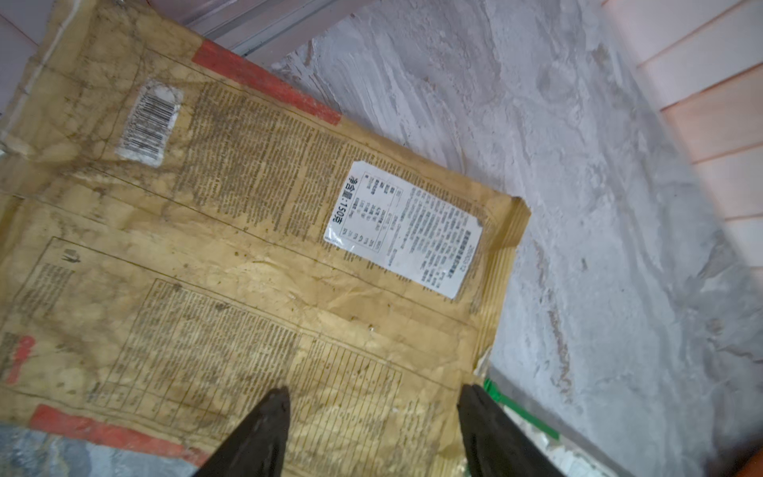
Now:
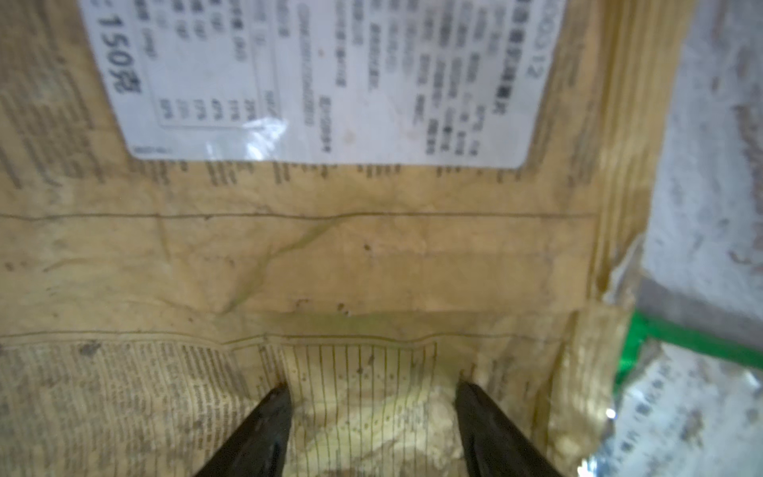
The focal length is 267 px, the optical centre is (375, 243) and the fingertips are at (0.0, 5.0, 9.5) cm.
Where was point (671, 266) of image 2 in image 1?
[526, 377]
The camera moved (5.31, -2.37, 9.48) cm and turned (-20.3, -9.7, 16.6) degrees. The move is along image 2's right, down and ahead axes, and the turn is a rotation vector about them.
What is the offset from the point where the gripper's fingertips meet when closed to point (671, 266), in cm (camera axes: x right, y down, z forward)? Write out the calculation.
Same point in image 1: (526, 377)
Lens distortion: small
Without the rotation = (526, 377) rotated by (20.3, 9.7, -16.6) degrees = (597, 228)
Disparity in x = 597 - 671 = -74 px
Pixels from centre = 597 - 375 = 222 px
Depth = (focal length * move right - pixels from centre * move ahead) / disparity = (267 * 5.31 - 222 * 9.48) / (-74) = (1417.77 - 2104.56) / (-74) = -686.79 / (-74) = 9.3 cm
Right of the camera = (x - centre x) * depth / focal length = (671 - 375) * 9.3 / 267 = 10.3 cm
Down from the camera = (y - centre y) * depth / focal length = (266 - 243) * 9.3 / 267 = 0.8 cm
Offset = (right, down, depth) - fingertips = (10.3, 0.8, 9.3) - (0.0, 5.0, 9.5) = (10.3, -4.2, -0.2) cm
If I closed now, would that point be between the fingertips? no
